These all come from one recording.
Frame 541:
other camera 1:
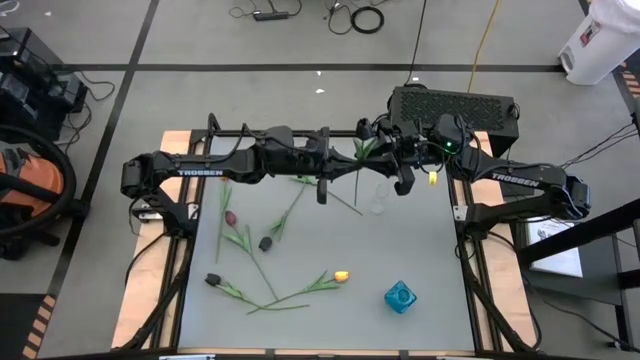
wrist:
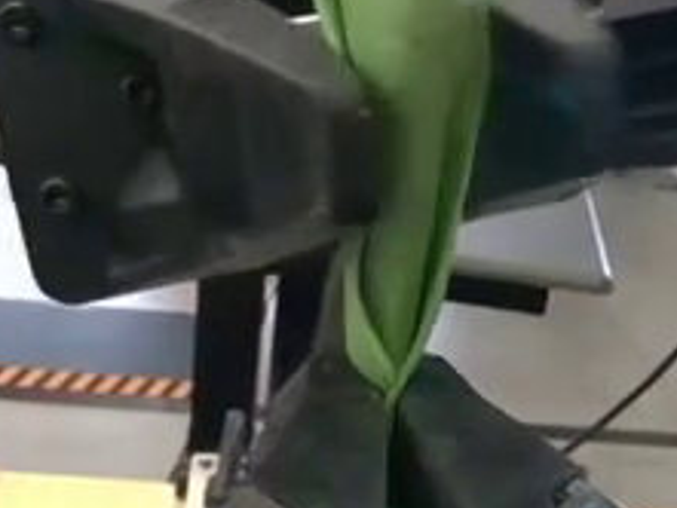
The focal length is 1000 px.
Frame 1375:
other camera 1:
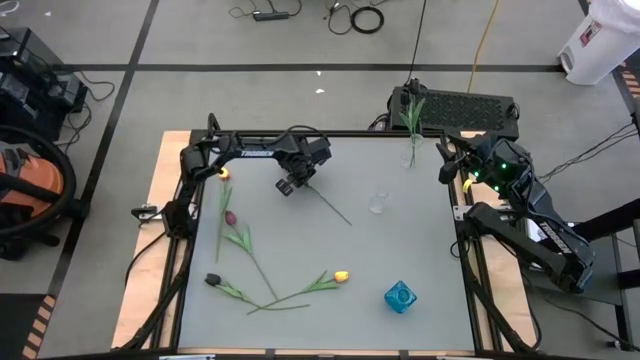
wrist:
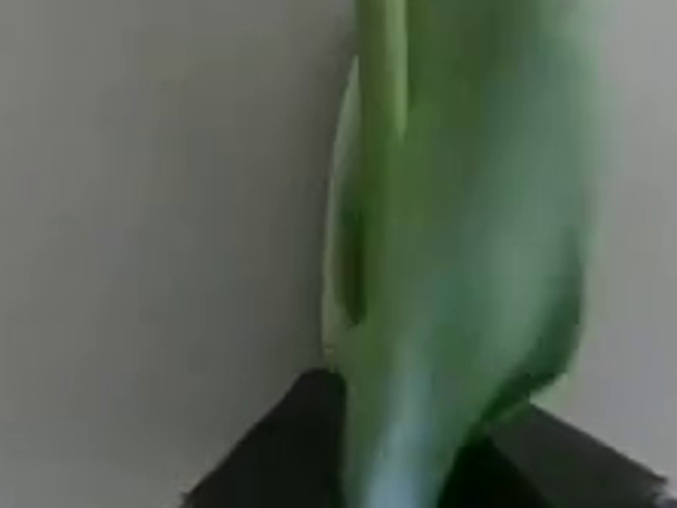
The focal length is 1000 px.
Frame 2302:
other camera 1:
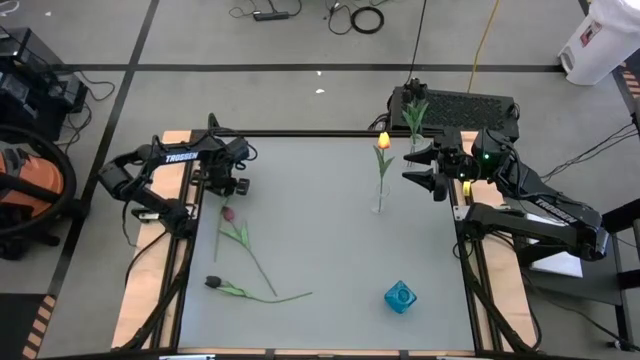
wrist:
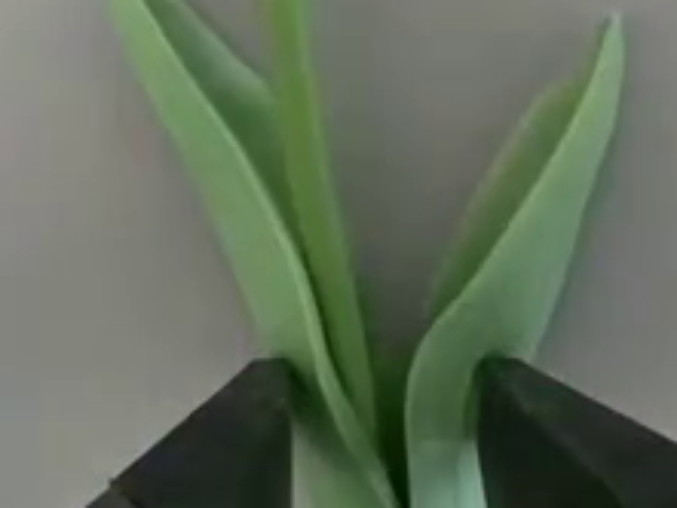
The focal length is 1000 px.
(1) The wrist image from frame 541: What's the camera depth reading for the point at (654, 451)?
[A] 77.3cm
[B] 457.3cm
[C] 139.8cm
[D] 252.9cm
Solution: [D]
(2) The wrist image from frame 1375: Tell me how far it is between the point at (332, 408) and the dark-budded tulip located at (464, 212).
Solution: 2.2cm
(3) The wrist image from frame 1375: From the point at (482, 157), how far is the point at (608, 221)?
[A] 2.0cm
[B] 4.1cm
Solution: [A]
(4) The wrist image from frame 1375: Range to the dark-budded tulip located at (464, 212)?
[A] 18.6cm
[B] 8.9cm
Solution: [B]
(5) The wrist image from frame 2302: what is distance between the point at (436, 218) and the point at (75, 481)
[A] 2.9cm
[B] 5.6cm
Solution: [B]
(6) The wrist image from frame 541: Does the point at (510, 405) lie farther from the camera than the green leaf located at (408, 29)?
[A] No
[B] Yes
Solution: [B]
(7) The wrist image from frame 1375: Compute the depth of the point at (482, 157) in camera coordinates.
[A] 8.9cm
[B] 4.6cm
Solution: [A]
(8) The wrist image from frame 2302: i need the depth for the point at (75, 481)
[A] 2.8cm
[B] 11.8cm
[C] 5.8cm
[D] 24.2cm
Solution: [B]
